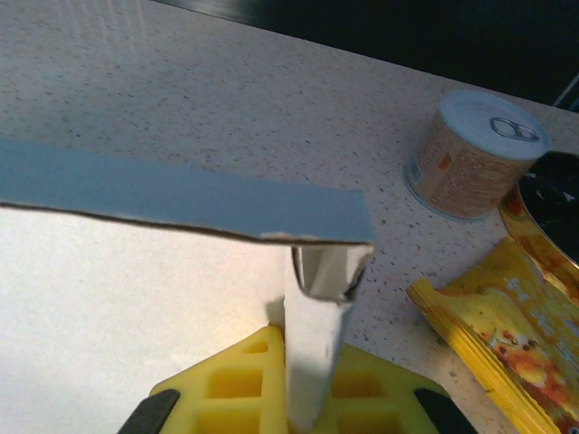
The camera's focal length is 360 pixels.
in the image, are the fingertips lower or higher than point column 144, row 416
higher
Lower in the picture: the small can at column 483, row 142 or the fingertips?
the fingertips
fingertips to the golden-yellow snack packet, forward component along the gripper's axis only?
6.2 cm
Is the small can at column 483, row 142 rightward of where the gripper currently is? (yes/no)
yes
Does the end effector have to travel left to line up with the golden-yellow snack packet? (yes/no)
no
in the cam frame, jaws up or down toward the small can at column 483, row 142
up
